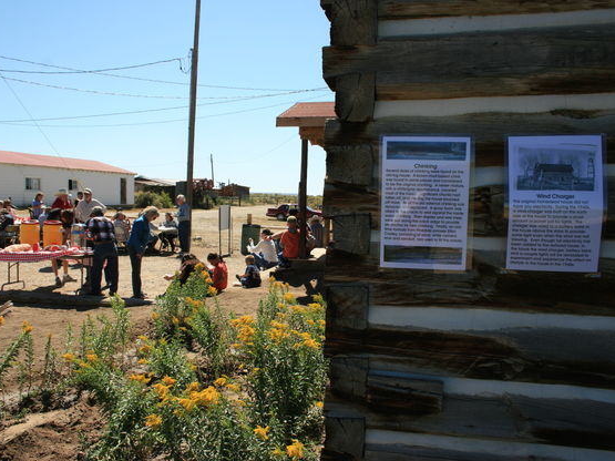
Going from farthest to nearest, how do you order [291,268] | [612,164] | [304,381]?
1. [291,268]
2. [304,381]
3. [612,164]

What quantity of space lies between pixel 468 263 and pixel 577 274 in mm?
443

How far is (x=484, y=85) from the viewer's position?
2.39m

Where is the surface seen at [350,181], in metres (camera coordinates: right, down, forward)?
(0.19, -0.22, 2.48)

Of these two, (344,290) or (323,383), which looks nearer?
(344,290)

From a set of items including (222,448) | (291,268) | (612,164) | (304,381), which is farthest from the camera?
(291,268)

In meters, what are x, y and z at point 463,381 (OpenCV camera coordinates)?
(0.68, 0.66, 2.42)

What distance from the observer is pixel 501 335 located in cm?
237

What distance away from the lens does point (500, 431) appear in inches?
93.4

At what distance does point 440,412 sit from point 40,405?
3.70m

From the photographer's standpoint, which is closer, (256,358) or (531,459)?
(531,459)

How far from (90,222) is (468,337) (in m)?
8.06

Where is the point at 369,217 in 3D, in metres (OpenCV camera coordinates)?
(0.28, -0.06, 2.46)

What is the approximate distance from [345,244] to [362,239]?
0.08m

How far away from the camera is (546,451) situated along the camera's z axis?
92.9 inches

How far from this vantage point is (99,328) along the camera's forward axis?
23.1 feet

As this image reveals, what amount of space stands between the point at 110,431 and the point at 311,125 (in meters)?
6.92

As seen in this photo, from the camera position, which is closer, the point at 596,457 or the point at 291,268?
the point at 596,457

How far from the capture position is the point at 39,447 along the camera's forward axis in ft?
13.0

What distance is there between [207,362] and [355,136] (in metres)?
3.50

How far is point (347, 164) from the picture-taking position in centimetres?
250

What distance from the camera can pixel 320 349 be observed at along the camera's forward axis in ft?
14.5

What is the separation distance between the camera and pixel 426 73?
7.96 feet
